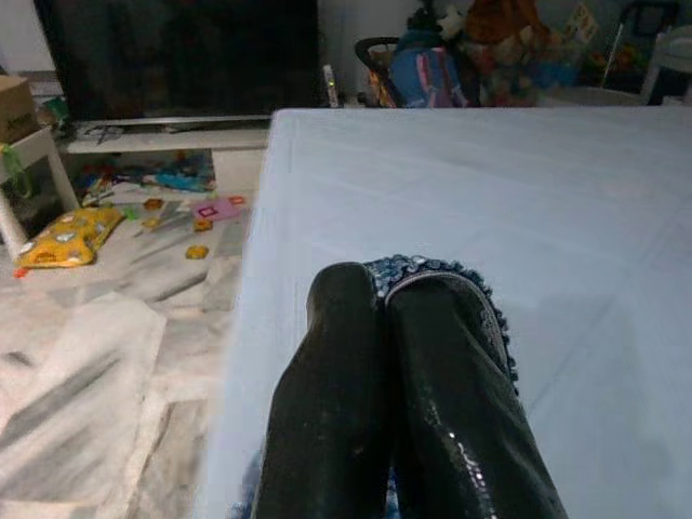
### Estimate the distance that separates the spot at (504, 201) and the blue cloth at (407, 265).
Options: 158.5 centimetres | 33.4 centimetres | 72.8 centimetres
33.4 centimetres

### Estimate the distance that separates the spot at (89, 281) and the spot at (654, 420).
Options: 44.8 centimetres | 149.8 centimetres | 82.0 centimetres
149.8 centimetres

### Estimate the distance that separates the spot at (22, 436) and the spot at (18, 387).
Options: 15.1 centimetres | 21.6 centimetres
15.1 centimetres

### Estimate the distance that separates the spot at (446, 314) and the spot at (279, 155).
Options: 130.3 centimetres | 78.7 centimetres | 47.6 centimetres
47.6 centimetres

